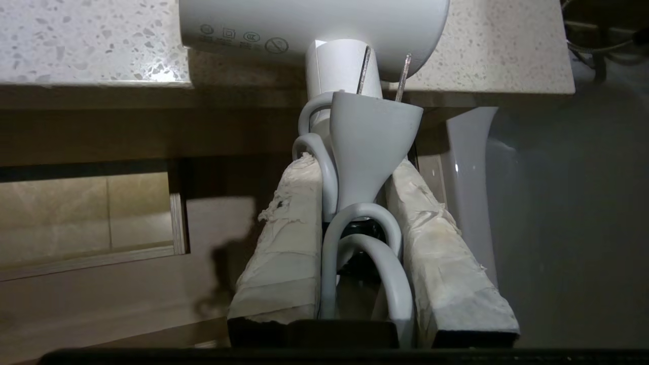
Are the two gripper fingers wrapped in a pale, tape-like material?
Yes, they are.

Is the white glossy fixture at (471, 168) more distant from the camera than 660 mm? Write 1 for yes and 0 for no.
0

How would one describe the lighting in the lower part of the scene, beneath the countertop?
The area beneath the countertop is dimly lit and shadowed.

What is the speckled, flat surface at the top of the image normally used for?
It is a countertop, normally used for placing and supporting items.

